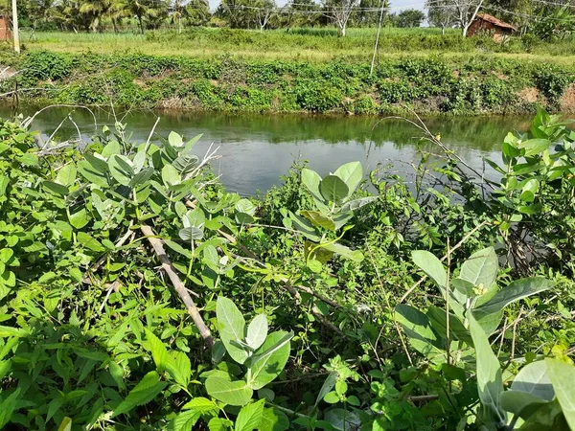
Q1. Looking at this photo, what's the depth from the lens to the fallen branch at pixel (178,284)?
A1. 3.1 metres

